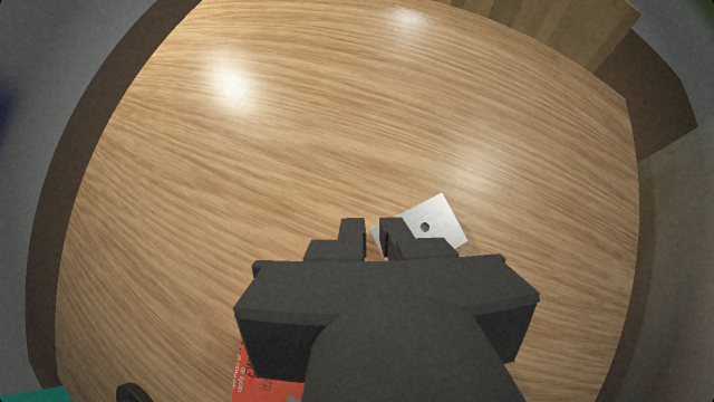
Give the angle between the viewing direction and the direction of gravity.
Around 15°
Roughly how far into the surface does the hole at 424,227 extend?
Around 8 mm
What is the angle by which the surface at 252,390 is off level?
Around 0°
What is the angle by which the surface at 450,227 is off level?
Around 0°
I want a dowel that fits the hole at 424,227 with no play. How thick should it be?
Around 8 mm
